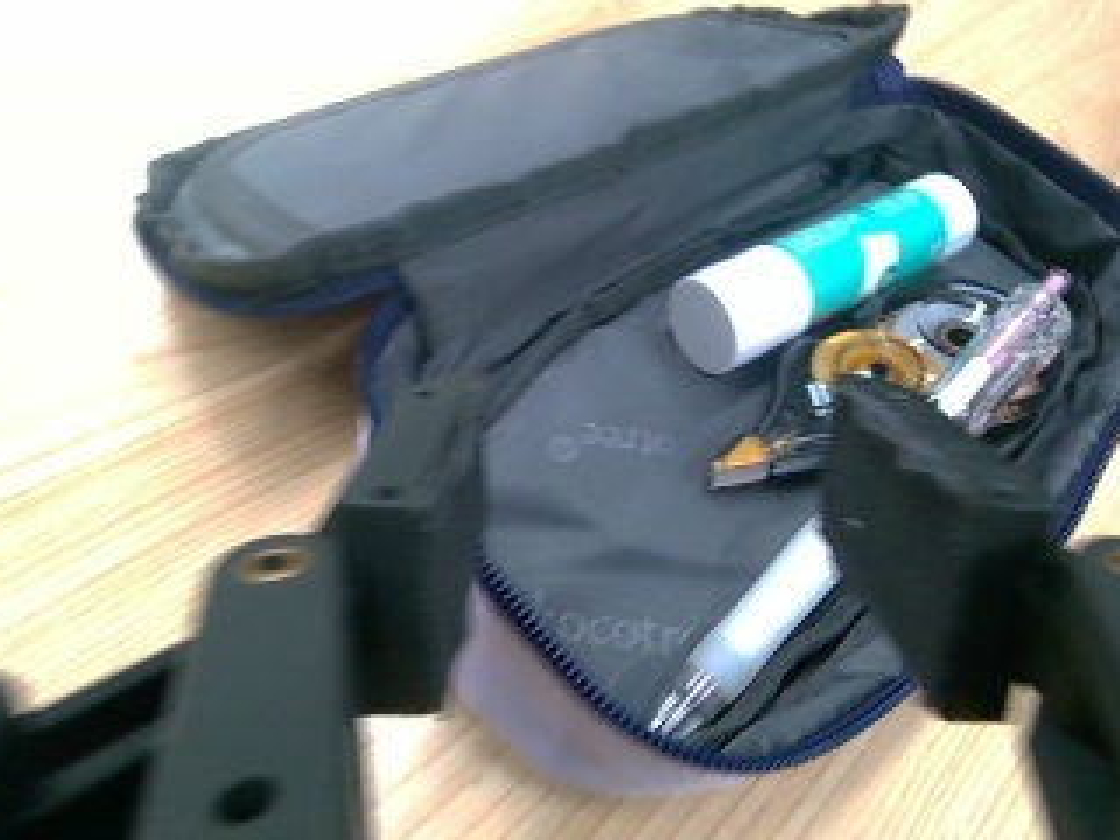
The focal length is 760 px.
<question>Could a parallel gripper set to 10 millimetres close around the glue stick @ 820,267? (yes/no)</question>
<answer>No.</answer>
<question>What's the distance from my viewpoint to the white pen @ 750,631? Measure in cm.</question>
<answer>14.0 centimetres.</answer>
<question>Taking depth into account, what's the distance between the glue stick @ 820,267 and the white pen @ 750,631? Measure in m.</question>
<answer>0.097 metres.</answer>
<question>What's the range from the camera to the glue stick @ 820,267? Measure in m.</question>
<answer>0.191 metres.</answer>
